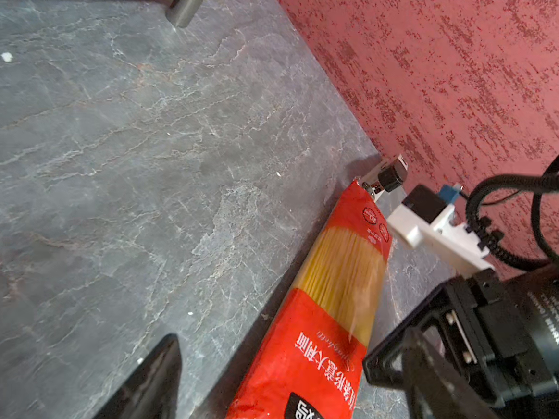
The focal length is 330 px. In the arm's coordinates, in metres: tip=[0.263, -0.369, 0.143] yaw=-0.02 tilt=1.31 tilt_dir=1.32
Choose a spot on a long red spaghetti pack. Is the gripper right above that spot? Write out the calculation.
Long red spaghetti pack: pixel (290, 412)
Spot straight below the gripper: (118, 414)
Error right in the picture ≈ 0.092 m
Error up in the picture ≈ 0.005 m
Picture right, in the arm's axes = (cos(yaw), sin(yaw)) = (cos(-0.02), sin(-0.02)) = (1.000, -0.020)
Picture up, in the arm's axes = (-sin(yaw), cos(yaw)) = (0.020, 1.000)
Move = error right × picture right + error up × picture up = 0.092 × (1.000, -0.020) + 0.005 × (0.020, 1.000) = (0.092, 0.003) m
Target = tip + move = (0.263, -0.369) + (0.092, 0.003) = (0.355, -0.366) m
Length of the move = √(0.092² + 0.003²) = 0.092 m
Lined up (within 0.02 m)? 0.092 ≥ 0.02, so no
